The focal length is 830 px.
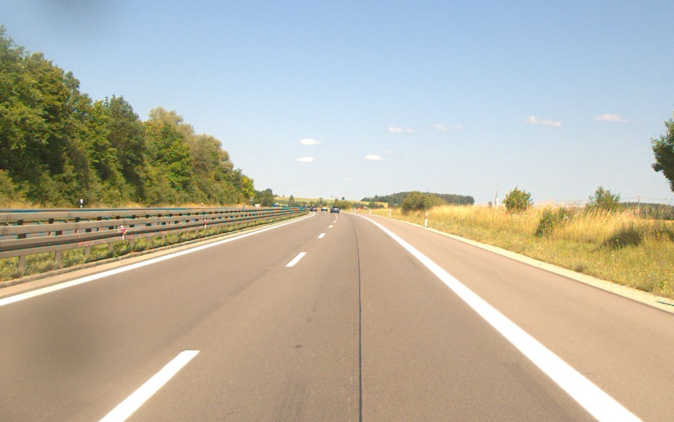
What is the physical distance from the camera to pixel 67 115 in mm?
72832

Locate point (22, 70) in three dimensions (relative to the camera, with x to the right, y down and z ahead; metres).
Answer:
(-23.27, -9.88, 62.36)

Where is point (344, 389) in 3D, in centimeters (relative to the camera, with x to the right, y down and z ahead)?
(6, 142, 694)

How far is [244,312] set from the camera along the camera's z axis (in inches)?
464

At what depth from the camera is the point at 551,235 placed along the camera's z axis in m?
33.2

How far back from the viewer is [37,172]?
67693mm

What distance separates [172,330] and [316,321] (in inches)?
74.5

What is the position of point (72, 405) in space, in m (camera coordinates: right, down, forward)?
(-2.00, 1.41, 6.41)

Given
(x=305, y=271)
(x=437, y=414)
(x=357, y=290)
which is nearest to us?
(x=437, y=414)

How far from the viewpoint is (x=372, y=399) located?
6543mm

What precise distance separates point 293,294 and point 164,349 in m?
5.63

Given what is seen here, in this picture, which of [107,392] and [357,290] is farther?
[357,290]

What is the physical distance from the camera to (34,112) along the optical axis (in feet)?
201

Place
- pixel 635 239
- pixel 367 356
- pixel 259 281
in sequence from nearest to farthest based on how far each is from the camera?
pixel 367 356, pixel 259 281, pixel 635 239

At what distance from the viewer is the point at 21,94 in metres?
62.0

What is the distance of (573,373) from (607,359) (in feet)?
3.07

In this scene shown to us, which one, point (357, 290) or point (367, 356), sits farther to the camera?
point (357, 290)

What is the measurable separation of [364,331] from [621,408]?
3.91m

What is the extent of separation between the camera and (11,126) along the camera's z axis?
2333 inches

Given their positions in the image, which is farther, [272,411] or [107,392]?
[107,392]

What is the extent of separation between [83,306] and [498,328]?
606 cm

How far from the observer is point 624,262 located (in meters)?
22.1

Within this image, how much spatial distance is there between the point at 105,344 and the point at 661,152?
18190mm
